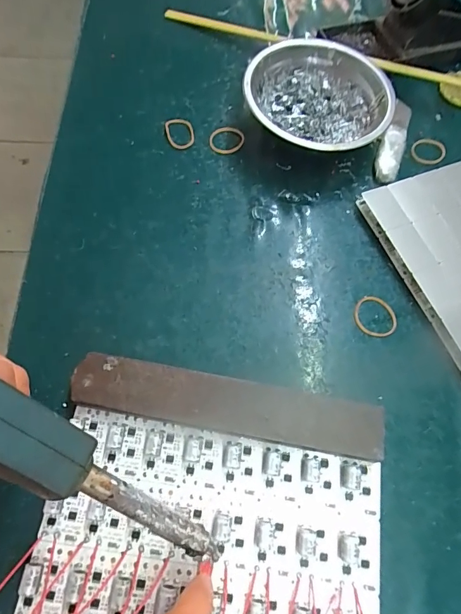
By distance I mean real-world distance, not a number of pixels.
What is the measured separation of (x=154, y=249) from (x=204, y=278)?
4.8cm

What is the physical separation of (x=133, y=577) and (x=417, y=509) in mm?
179

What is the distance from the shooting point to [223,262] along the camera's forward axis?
0.31m

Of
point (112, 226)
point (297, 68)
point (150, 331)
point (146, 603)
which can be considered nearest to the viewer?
point (146, 603)

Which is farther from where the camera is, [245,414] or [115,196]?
[115,196]

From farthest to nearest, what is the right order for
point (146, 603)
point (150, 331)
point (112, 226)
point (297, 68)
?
point (297, 68)
point (112, 226)
point (150, 331)
point (146, 603)

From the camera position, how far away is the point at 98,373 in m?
0.26

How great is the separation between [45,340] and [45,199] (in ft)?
0.39

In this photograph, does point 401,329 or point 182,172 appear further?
point 182,172

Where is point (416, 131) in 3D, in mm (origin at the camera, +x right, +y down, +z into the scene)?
(173, -164, 366)

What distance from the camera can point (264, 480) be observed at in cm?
25.1

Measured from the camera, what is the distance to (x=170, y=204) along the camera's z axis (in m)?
0.33

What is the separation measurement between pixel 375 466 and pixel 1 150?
151.9 cm

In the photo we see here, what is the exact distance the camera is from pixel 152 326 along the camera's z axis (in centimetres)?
28.5

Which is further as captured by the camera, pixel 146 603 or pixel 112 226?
pixel 112 226

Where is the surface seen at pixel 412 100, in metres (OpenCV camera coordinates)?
(0.176, -0.200, 0.379)

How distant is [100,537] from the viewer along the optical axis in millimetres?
234

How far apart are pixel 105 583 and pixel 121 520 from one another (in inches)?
1.25

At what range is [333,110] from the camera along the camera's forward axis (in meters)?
0.36

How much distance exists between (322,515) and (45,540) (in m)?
0.17

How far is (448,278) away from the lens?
0.30m

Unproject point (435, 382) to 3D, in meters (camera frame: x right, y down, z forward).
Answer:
(0.146, 0.053, 0.279)

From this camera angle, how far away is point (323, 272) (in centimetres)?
30.8
